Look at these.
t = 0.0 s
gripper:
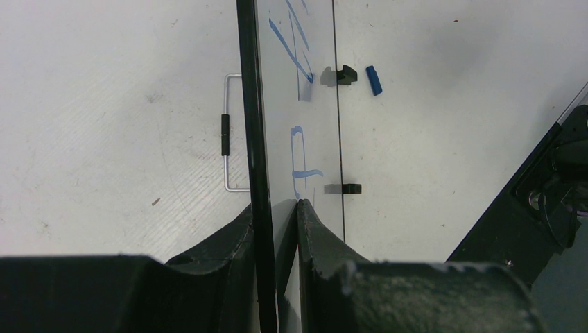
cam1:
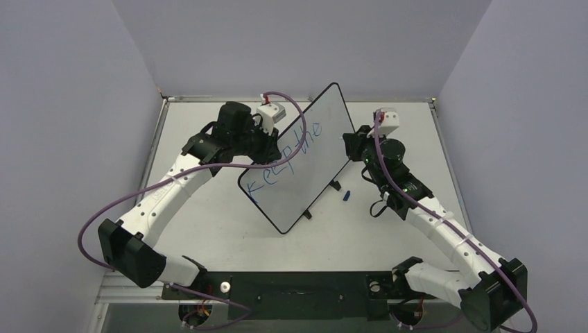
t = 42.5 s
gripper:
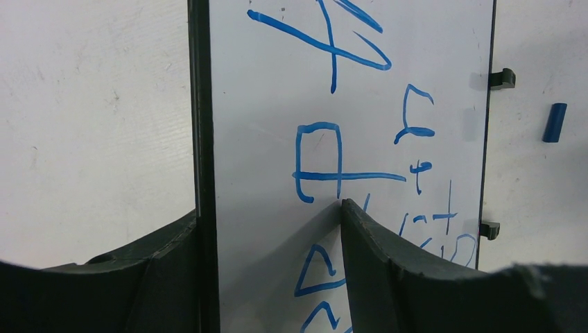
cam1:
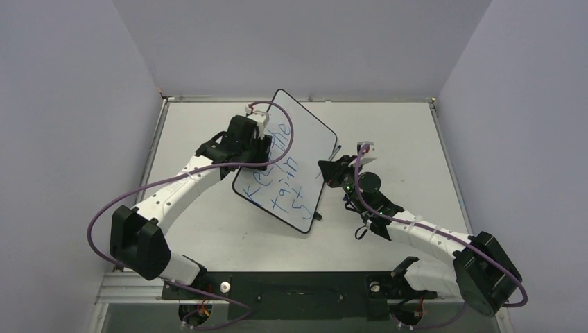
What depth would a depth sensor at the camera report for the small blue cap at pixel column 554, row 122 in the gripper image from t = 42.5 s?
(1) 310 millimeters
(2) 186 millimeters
1
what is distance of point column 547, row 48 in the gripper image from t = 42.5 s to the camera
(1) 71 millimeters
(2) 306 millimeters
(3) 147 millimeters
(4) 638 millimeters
2
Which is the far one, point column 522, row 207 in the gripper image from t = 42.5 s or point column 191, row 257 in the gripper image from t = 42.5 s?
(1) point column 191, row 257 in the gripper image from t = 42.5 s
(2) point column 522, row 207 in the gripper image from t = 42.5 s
2
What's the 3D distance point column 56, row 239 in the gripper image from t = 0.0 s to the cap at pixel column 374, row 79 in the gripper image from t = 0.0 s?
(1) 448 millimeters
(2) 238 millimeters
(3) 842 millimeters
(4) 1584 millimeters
1
